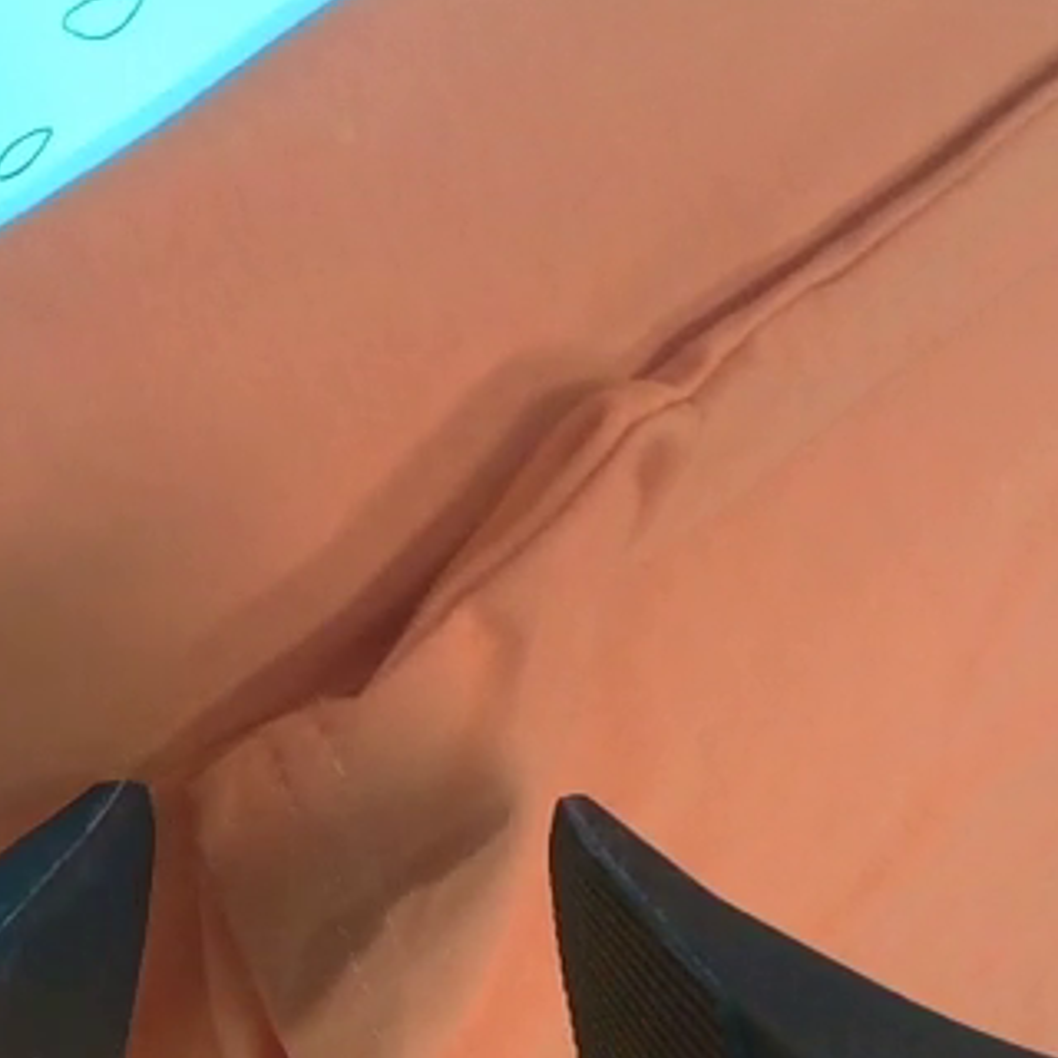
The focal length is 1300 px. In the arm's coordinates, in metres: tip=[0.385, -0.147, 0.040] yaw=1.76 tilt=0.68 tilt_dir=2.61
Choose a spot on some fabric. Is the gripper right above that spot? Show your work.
Fabric: pixel (791, 381)
Where the gripper would land: (279, 760)
Gap right in the picture: about 0.083 m
Gap up in the picture: about 0.040 m
Picture right, in the arm's axes = (cos(yaw), sin(yaw)) = (cos(1.76), sin(1.76)) = (-0.188, 0.982)
Picture up, in the arm's axes = (-sin(yaw), cos(yaw)) = (-0.982, -0.188)
Move = gap right * picture right + gap up * picture up = 0.083 * (-0.188, 0.982) + 0.040 * (-0.982, -0.188) = (-0.055, 0.074) m
Goal = tip + move = (0.385, -0.147) + (-0.055, 0.074) = (0.330, -0.073) m
Length of the move = sqrt((-0.055)^2 + 0.074^2) = 0.092 m
Lined up (within 0.02 m)? 0.092 >= 0.02, so no
